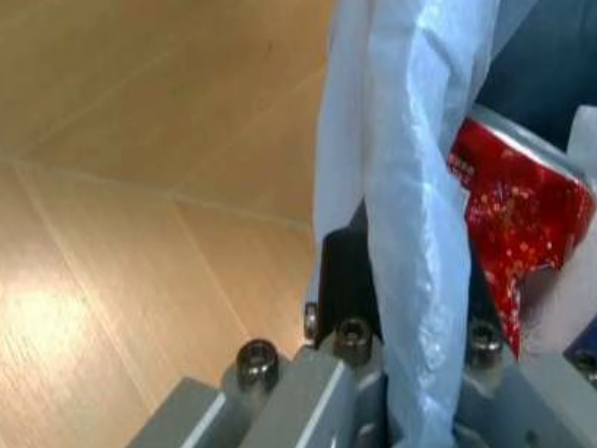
Measured from the camera, the spot at column 102, row 66 is 71.5 centimeters away.
The estimated depth of the spot at column 99, row 304 from the camera is 65.0 centimeters.
The spot at column 8, row 178 and the spot at column 108, row 48 sit about 18.9 centimeters from each other.
From where the picture was taken, the spot at column 2, row 110 is about 67.7 centimeters away.
